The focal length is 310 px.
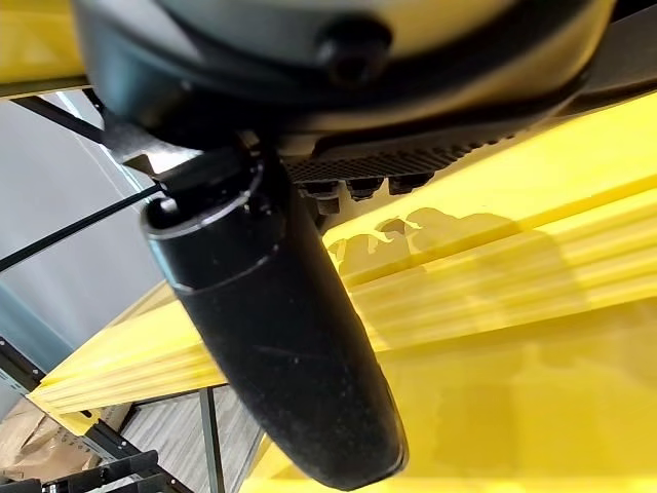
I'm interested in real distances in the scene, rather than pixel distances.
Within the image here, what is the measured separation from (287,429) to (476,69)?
0.286 ft

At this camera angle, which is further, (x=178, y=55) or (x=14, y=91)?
(x=14, y=91)

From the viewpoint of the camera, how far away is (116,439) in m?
0.495

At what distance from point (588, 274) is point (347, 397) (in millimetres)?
123

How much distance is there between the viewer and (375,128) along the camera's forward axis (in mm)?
61

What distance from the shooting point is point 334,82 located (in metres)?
0.051

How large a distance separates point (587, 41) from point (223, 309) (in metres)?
0.078

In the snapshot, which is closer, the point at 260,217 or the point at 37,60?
the point at 260,217

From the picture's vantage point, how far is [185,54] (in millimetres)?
47

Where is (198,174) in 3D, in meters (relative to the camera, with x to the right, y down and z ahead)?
(-0.025, -0.016, 0.061)

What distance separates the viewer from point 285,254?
0.066m

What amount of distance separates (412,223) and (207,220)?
156 mm

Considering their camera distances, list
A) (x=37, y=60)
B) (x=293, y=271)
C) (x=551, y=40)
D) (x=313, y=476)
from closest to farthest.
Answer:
(x=551, y=40)
(x=293, y=271)
(x=313, y=476)
(x=37, y=60)

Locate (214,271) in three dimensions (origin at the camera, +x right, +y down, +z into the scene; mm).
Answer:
(-24, 3, 64)

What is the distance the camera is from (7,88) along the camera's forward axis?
0.454m

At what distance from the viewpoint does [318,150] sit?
66 mm

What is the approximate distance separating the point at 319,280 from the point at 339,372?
2.3cm

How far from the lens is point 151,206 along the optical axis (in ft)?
0.213

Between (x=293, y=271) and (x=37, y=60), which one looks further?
(x=37, y=60)

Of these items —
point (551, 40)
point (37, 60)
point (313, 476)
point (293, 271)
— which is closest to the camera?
point (551, 40)

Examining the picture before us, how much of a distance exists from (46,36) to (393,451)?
0.618 metres

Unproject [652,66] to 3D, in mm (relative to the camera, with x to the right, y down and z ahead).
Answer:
(182, -107, 170)

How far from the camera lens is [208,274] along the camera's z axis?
0.211 feet
